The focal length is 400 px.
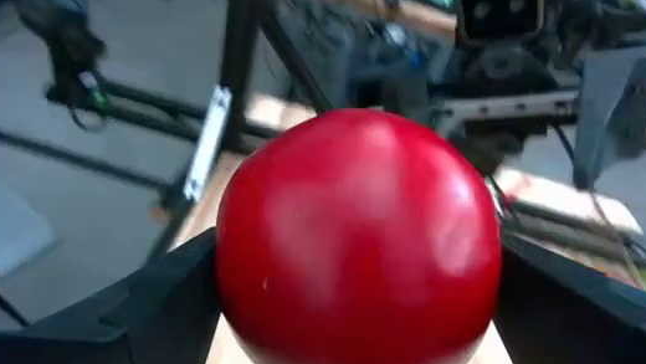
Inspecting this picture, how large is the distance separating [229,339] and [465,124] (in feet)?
1.023

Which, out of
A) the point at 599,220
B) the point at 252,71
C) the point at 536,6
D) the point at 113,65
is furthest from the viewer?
the point at 113,65

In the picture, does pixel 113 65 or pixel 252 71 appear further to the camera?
pixel 113 65

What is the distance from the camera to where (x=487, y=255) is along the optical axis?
80mm

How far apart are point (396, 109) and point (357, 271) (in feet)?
0.591

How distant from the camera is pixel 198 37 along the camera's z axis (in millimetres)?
2608

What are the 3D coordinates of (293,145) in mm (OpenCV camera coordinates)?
(-6, -7, 84)

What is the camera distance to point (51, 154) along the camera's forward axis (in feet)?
5.329

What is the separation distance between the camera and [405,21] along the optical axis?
4.668ft

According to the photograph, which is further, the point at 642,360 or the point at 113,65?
the point at 113,65

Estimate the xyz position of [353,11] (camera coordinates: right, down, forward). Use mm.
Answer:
(111, -619, 1466)

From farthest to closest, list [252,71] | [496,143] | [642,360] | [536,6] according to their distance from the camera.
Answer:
[252,71] > [496,143] > [536,6] > [642,360]

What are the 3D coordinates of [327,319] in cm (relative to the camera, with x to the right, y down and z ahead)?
(0.1, 2.5, 7.3)

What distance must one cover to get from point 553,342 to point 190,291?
70 mm

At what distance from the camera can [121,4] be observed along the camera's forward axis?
270.7cm

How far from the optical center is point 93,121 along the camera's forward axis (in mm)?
604

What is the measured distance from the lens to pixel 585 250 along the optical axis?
2.098 feet

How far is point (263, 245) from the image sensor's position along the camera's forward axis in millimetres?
77

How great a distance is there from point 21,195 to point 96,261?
1.345ft

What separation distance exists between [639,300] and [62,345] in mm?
85

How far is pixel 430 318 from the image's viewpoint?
0.241ft

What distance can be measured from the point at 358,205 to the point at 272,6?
46.1cm

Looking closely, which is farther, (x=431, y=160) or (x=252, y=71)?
(x=252, y=71)
